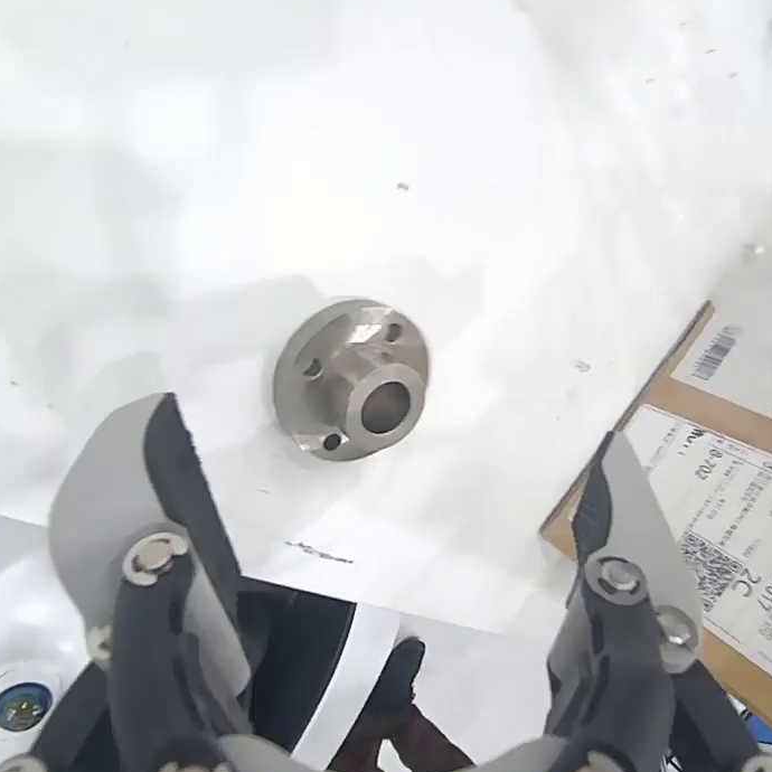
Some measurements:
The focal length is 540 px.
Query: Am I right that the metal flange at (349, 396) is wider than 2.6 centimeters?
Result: Yes.
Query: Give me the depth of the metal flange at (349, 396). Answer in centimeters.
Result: Roughly 15.9 centimeters.
